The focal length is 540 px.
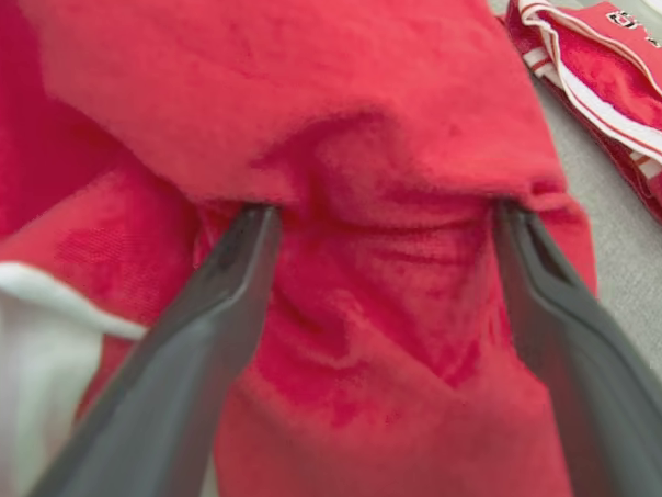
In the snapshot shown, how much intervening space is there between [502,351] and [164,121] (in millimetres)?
74

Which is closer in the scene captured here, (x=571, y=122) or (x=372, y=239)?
(x=372, y=239)

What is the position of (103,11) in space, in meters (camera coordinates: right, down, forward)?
(-0.039, -0.040, 0.089)

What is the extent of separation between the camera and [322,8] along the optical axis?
8.7 centimetres

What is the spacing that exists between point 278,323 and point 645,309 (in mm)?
220

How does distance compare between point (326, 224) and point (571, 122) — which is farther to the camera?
point (571, 122)

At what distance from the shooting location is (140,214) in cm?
9.8

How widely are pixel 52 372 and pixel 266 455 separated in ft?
0.127

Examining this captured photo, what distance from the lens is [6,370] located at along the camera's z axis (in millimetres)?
84

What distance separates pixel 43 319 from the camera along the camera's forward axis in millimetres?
86

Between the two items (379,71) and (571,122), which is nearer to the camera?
(379,71)

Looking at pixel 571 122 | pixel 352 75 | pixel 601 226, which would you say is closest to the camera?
pixel 352 75

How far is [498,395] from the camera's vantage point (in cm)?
9.9

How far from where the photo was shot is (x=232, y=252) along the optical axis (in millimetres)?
90

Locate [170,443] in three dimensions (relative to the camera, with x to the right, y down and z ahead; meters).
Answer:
(-0.019, 0.023, 0.066)

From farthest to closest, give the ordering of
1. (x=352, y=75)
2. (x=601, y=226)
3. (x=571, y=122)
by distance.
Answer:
(x=571, y=122) → (x=601, y=226) → (x=352, y=75)

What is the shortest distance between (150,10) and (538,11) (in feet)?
0.884

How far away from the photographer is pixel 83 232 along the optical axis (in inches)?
3.53

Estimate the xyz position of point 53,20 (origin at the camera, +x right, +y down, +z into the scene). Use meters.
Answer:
(-0.048, -0.039, 0.091)

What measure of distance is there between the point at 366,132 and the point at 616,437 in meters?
0.054

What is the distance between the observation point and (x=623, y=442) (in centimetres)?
6.2

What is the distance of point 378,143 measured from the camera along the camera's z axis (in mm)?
86
